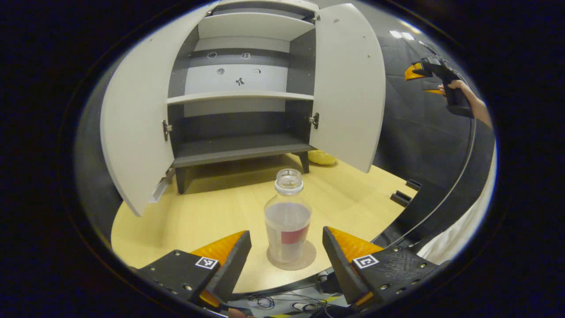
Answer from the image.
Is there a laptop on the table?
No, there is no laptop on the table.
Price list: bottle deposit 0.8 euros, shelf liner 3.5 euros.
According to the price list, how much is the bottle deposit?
0.8 euros
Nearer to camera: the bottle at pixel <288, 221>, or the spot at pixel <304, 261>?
the bottle
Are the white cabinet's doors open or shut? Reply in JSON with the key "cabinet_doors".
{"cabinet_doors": "open"}
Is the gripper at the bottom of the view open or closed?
It is open.
